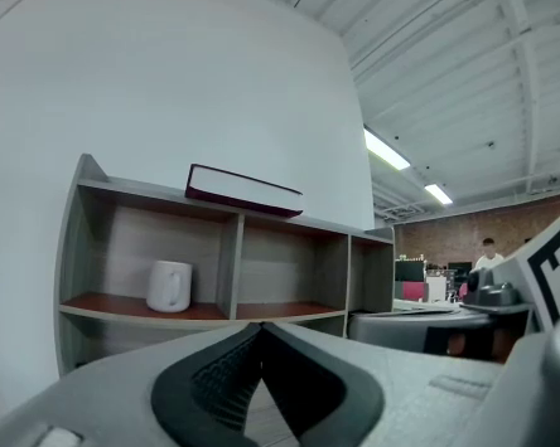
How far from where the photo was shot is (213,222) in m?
0.46

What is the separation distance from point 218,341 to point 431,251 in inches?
233.12

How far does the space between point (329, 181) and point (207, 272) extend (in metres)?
0.53

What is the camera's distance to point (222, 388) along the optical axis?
6.1 cm

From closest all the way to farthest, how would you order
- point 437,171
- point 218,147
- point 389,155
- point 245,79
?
point 218,147 < point 245,79 < point 389,155 < point 437,171

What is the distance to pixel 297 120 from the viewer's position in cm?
67.3

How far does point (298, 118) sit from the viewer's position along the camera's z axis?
0.68 metres

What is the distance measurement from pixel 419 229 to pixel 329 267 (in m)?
5.67

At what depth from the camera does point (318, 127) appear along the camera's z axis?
728 millimetres

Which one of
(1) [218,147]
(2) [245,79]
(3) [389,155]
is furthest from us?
(3) [389,155]

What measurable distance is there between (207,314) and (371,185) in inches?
33.31

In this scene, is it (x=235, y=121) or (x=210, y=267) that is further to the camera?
(x=235, y=121)

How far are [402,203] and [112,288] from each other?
5.22m

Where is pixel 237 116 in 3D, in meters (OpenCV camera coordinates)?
(-0.128, -0.338, 0.546)

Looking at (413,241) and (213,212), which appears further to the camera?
(413,241)

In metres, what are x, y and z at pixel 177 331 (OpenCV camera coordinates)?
(-0.237, 0.253, 0.368)

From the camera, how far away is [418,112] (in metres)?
1.87

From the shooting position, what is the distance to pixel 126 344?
30.2 centimetres

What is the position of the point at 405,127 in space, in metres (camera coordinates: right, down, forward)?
(1.660, -1.265, 2.151)

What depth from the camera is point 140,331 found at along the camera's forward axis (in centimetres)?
32.5

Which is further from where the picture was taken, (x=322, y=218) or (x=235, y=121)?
(x=322, y=218)

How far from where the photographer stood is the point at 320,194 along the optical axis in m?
0.66

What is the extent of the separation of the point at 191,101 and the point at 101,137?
271 millimetres
